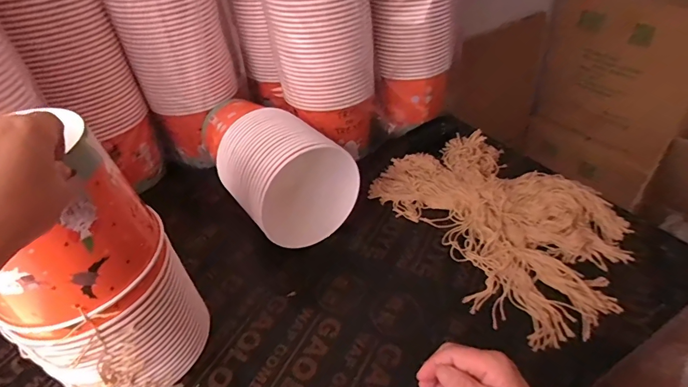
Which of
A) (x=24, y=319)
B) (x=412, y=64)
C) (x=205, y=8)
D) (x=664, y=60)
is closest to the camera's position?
(x=24, y=319)

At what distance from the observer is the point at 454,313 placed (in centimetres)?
50.9

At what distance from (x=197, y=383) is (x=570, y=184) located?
22.74 inches

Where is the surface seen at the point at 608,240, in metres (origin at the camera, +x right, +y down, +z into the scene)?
(0.377, 0.067, 0.570)

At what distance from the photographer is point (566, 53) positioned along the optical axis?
123.8 cm

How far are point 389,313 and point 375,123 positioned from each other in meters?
0.37

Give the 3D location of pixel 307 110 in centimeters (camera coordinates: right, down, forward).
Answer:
(-6.3, -14.3, 69.1)

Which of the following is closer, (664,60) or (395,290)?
(395,290)

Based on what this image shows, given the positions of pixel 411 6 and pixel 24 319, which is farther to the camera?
pixel 411 6

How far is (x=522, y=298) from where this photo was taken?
0.51m

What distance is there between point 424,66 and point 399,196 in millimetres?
251

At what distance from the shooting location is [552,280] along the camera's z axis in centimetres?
51.9

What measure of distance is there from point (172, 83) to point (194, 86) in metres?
0.03

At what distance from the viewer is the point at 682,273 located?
20.28 inches

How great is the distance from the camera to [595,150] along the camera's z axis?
4.536 feet

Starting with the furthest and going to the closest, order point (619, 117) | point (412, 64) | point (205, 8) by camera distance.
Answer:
1. point (619, 117)
2. point (412, 64)
3. point (205, 8)

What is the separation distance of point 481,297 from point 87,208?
1.461 ft

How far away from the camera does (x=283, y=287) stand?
1.840ft

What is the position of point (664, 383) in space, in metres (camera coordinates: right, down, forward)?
(0.553, 0.327, 0.691)

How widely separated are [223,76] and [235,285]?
374mm

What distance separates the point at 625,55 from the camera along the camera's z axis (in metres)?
1.12

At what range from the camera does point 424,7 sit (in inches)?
26.18
